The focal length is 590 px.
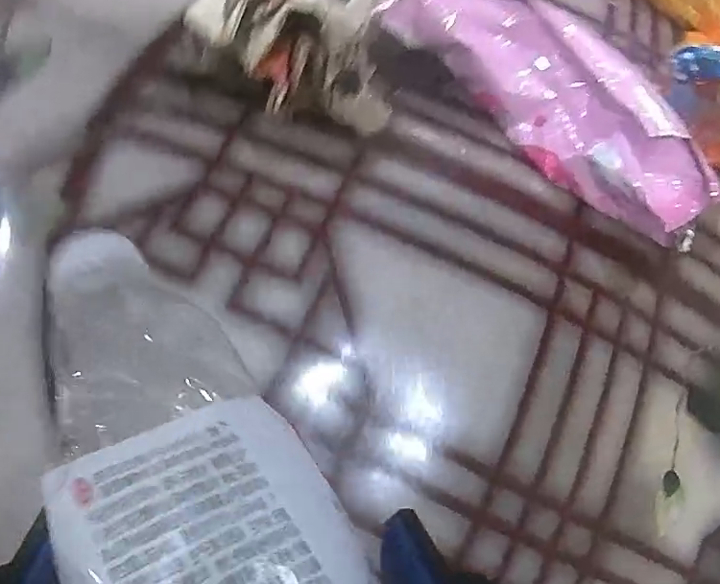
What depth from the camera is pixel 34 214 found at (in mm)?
202

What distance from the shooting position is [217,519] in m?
0.09

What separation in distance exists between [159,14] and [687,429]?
28.9 centimetres

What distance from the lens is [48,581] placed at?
8.1 centimetres

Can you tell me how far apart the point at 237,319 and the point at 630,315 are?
145mm

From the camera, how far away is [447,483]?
0.578 feet

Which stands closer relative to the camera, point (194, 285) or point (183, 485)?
point (183, 485)

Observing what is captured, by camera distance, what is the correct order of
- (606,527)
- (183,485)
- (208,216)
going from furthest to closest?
1. (208,216)
2. (606,527)
3. (183,485)

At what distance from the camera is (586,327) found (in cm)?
20.4

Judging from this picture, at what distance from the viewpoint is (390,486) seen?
0.17 meters

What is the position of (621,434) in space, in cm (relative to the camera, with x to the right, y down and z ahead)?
(9.4, 4.6, 18.9)

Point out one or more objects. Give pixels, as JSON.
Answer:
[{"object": "clear crushed plastic bottle", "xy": [197, 524]}]

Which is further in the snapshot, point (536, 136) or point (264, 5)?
point (536, 136)

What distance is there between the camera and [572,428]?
0.19 metres

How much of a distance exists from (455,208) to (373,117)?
4.4cm

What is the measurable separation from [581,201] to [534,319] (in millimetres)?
59

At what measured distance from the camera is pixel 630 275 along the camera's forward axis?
0.708 ft

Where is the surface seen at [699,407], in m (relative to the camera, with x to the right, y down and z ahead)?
(0.133, 0.038, 0.197)
